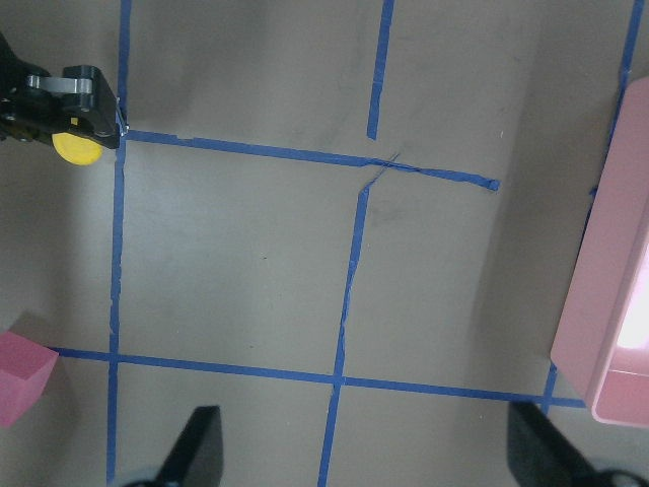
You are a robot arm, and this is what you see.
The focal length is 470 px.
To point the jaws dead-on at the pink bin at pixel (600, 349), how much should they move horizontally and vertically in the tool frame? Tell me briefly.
The gripper should go 22.9 cm right and 6.1 cm down.
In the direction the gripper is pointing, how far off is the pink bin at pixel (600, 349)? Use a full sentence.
The axial distance from the jaws to the pink bin at pixel (600, 349) is 25.3 cm.
